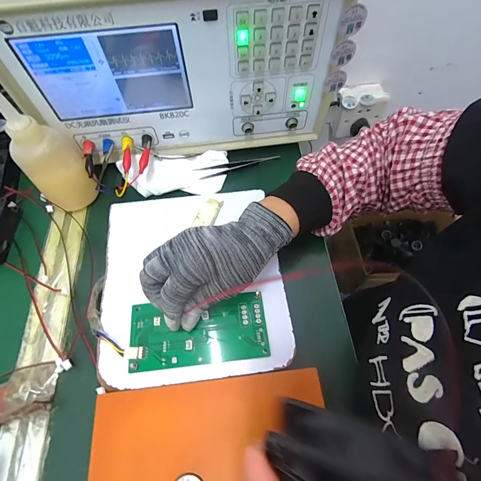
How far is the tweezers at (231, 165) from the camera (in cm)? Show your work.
Edges: (196, 171), (278, 155)
Actual size parallel to the image plane: about 11.5 cm
Size in pixels = sqrt((278 - 196)^2 + (171 - 155)^2) = 84 px
Focal length: about 290 px
Distance = focal length * actual size / size in pixels = 290 * 11.5 / 84 = 39.7 cm
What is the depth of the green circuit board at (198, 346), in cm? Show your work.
Edges: (124, 352), (268, 335)
Actual size parallel to the image plane: about 14.5 cm
Size in pixels = sqrt((268 - 124)^2 + (352 - 335)^2) = 145 px
Distance = focal length * actual size / size in pixels = 290 * 14.5 / 145 = 29.0 cm
